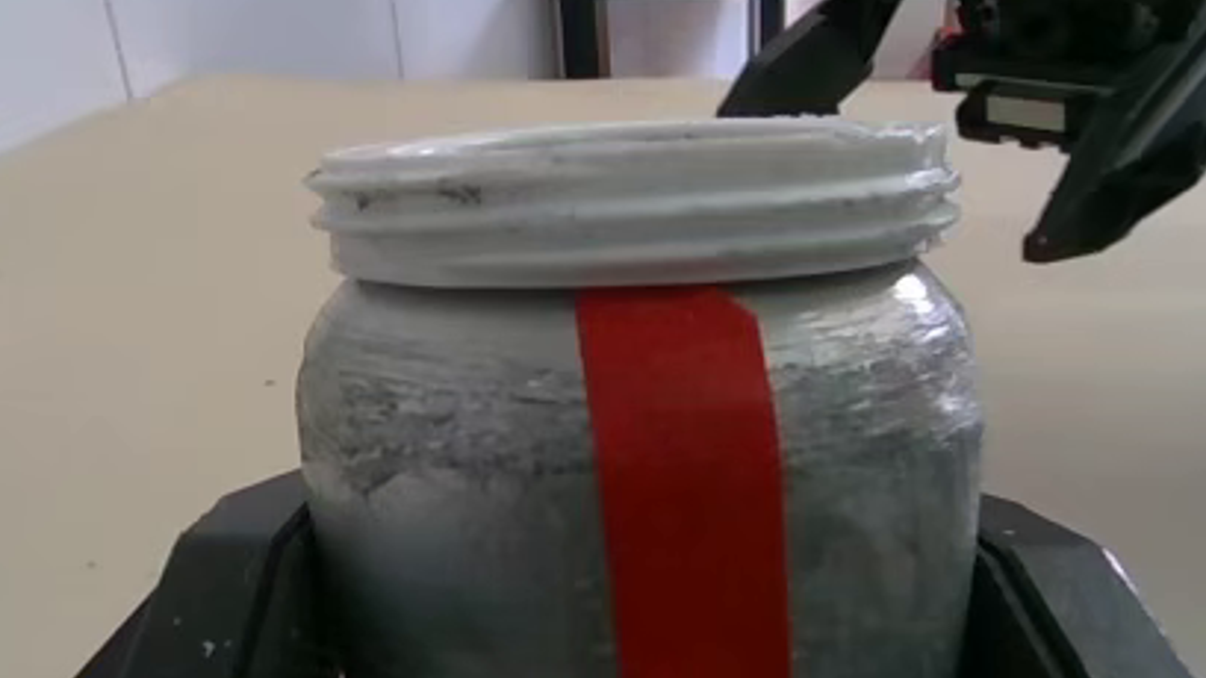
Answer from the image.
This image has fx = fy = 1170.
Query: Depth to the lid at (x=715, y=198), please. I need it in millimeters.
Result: approximately 68 millimeters
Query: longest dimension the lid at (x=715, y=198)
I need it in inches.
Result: approximately 1.6 inches
